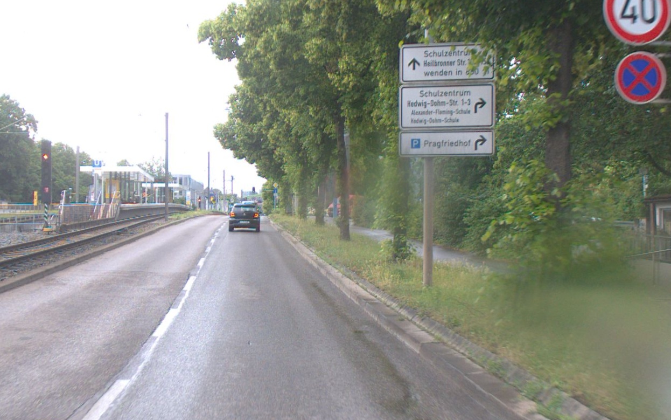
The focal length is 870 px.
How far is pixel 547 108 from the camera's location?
1040cm

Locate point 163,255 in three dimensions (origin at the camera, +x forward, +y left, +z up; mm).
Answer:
(25968, 5152, -1291)

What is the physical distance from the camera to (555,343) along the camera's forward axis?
28.4ft

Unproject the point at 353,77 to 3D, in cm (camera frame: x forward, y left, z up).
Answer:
(2903, -59, 419)

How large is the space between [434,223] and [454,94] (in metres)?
19.7

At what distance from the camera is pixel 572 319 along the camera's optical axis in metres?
9.83

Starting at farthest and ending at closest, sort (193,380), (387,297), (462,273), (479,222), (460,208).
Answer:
(460,208)
(479,222)
(462,273)
(387,297)
(193,380)

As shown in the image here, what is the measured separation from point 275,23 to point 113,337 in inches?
444

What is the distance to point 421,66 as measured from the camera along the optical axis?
1580cm

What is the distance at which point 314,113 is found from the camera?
3911 centimetres

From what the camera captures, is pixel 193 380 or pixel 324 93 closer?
pixel 193 380

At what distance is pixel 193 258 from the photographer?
81.9ft

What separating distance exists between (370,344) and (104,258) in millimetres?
14892

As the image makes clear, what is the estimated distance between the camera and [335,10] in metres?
19.1

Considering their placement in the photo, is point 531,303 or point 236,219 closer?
point 531,303

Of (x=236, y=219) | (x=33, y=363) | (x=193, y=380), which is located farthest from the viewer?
(x=236, y=219)

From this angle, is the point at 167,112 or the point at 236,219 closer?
the point at 236,219

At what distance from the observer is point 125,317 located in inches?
493

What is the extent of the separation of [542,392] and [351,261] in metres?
13.8

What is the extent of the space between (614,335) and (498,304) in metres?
1.78

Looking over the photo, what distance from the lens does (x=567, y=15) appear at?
1026 centimetres

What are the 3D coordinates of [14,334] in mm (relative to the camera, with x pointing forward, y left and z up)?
(10558, 3951, -1452)

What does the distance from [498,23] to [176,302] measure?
7060mm
